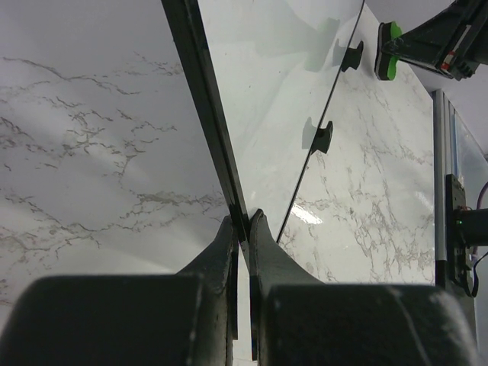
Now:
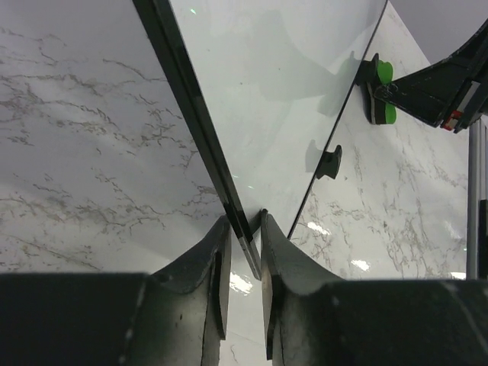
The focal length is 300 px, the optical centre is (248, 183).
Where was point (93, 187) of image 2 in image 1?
[3, 210]
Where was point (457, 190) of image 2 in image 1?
[423, 167]
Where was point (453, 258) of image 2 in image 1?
[421, 236]
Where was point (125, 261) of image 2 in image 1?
hidden
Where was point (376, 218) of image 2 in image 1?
[342, 205]
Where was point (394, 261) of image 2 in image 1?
[363, 247]
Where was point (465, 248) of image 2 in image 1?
[433, 224]
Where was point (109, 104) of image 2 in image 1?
[17, 111]
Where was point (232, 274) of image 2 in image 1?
hidden
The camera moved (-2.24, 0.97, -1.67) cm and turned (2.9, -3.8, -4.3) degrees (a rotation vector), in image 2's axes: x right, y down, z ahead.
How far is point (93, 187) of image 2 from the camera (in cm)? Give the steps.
Match in image 1: (3, 210)
Lens distortion: small
Without the rotation = (3, 210) rotated by (-2.9, 3.8, 4.3) degrees = (32, 207)
Parallax in x = 32 - 93 = -61 px
Pixels from centre = 32 - 248 = -216 px
Depth = (focal length · move right - pixels from centre · move ahead) / parallax = (300 · (-2.24) - (-216) · (-1.67)) / (-61) = (-672 - 360.72) / (-61) = -1032.72 / (-61) = 16.9 cm
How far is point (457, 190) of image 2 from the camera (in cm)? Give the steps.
Match in image 1: (423, 167)
Lens distortion: small
Without the rotation = (423, 167) rotated by (-2.9, 3.8, 4.3) degrees = (451, 196)
Parallax in x = 451 - 457 = -6 px, too small to triangulate
Depth ≈ 49.3 cm
